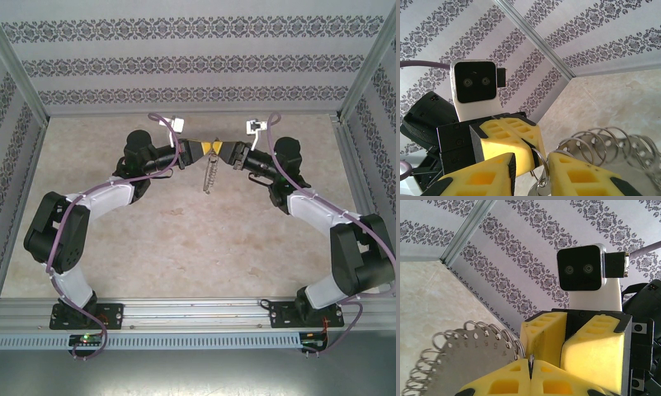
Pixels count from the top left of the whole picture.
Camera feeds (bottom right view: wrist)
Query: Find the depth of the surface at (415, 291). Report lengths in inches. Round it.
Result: Roughly 18in from the viewpoint.
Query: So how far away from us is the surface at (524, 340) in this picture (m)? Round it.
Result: Its depth is about 0.12m.
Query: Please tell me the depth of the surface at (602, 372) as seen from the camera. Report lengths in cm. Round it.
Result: 10cm, roughly.
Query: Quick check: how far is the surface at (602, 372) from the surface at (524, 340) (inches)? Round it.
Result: Roughly 2in.
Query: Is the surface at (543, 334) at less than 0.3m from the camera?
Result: yep
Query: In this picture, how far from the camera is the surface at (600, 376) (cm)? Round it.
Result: The surface at (600, 376) sits about 10cm away.
